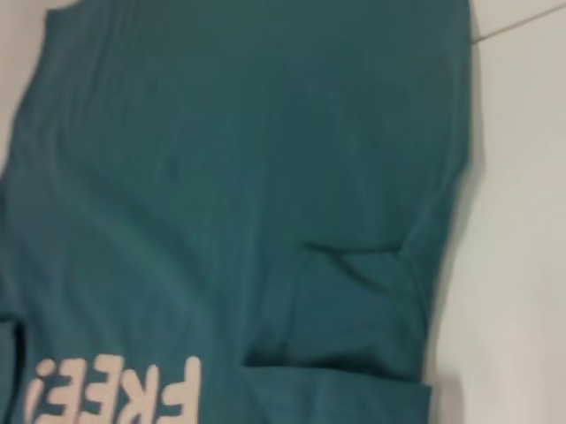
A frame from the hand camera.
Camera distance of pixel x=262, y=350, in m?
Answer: Approximately 0.315 m.
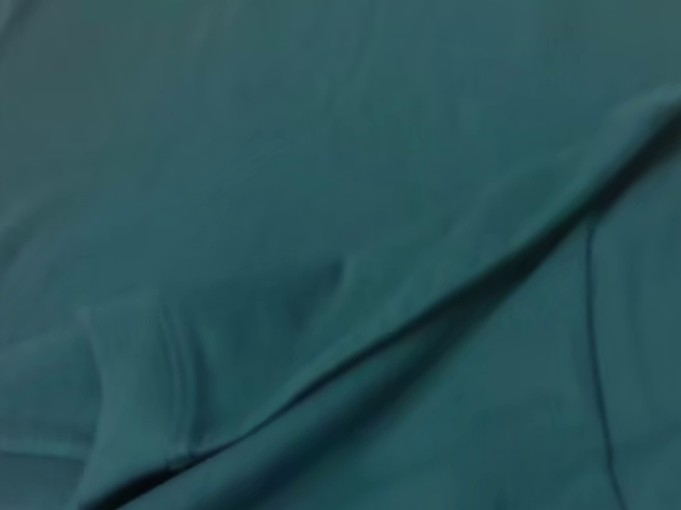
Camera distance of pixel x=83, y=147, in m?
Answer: Approximately 0.406 m.
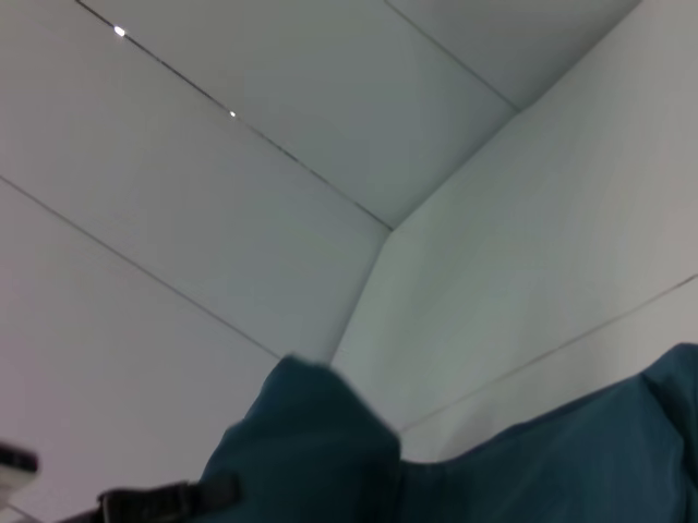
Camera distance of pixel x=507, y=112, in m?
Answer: Approximately 1.084 m.
